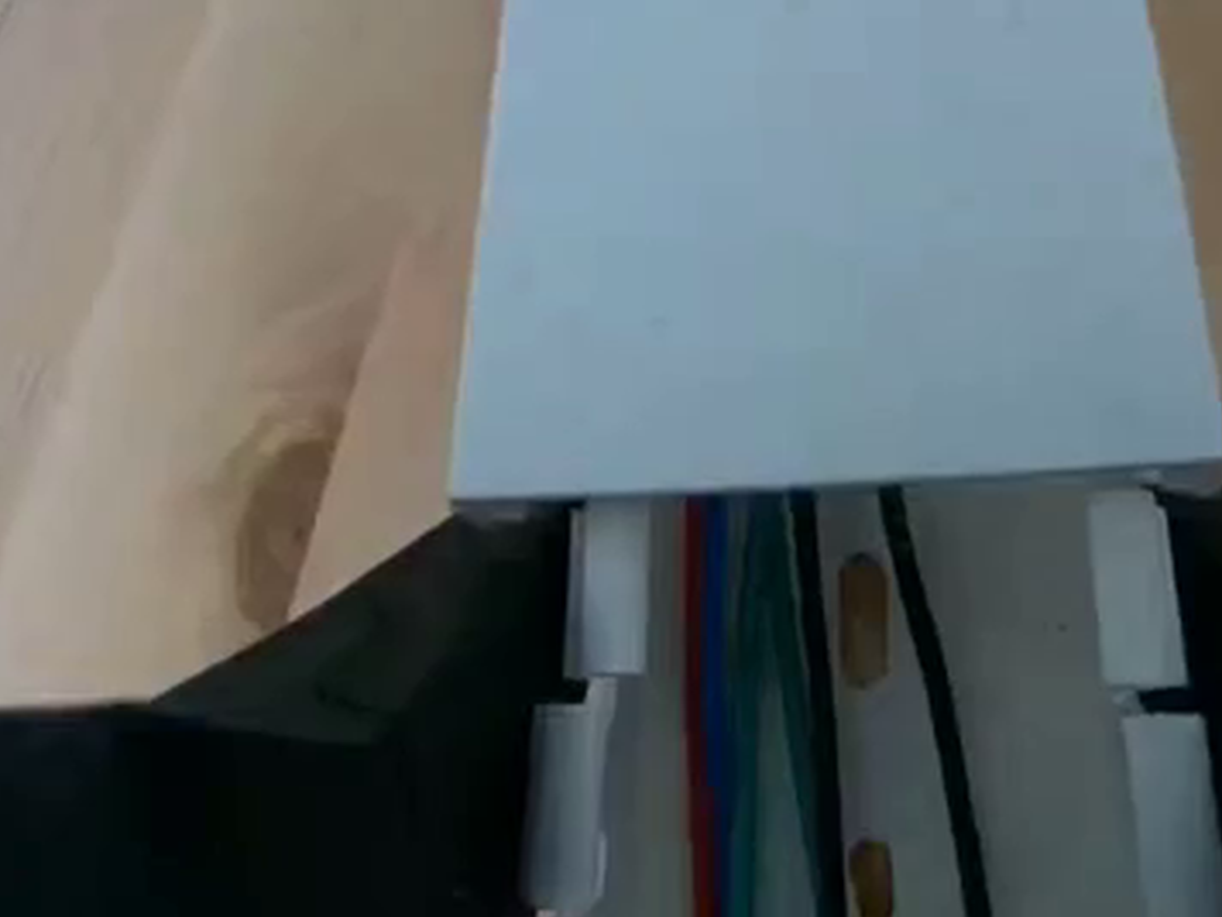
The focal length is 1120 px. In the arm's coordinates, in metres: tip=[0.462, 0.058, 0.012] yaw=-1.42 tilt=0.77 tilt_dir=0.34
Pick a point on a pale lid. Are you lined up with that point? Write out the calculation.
Pale lid: pixel (825, 101)
Going straight down, the gripper lands at: (866, 509)
Offset right in the picture ≈ 0.001 m
Offset up in the picture ≈ 0.026 m
Picture right, in the arm's axes = (cos(yaw), sin(yaw)) = (cos(-1.42), sin(-1.42)) = (0.150, -0.989)
Picture up, in the arm's axes = (-sin(yaw), cos(yaw)) = (0.989, 0.150)
Move = offset right × picture right + offset up × picture up = 0.001 × (0.150, -0.989) + 0.026 × (0.989, 0.150) = (0.026, 0.003) m
New position = tip + move = (0.462, 0.058) + (0.026, 0.003) = (0.488, 0.061) m
Length of the move = √(0.026² + 0.003²) = 0.026 m
Lined up (within 0.02 m)? 0.026 ≥ 0.02, so no
